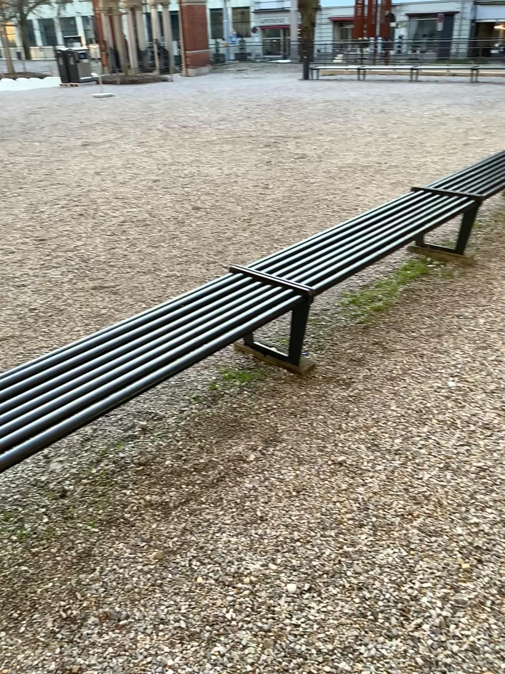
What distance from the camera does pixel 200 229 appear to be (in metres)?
4.95

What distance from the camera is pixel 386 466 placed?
2.26 metres

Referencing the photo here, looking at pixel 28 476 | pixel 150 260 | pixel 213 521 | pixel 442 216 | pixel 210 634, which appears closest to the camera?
pixel 210 634

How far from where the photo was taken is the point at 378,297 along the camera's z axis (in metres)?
3.69

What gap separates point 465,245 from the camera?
437 cm

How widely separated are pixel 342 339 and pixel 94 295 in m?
1.82

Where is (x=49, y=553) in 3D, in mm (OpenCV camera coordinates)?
(-705, 781, 1950)

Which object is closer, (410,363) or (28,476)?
(28,476)

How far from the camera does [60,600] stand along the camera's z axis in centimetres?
178

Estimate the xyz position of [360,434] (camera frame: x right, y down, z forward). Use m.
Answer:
(0.48, 0.46, 2.45)

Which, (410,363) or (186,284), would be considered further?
(186,284)

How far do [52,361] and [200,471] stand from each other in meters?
0.74

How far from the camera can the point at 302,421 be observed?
101 inches

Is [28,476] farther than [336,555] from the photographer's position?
Yes

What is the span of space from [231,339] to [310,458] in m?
0.61

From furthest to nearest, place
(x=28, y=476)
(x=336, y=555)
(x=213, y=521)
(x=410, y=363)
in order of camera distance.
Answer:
1. (x=410, y=363)
2. (x=28, y=476)
3. (x=213, y=521)
4. (x=336, y=555)

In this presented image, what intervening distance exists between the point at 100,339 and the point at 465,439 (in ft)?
5.30

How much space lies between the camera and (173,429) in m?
2.53

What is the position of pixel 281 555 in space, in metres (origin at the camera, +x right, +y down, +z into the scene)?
(0.10, 0.76, 1.88)

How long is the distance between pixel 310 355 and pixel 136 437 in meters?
1.07

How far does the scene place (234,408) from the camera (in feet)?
8.76

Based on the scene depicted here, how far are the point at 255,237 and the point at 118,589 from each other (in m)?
3.42

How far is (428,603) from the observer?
1711 mm
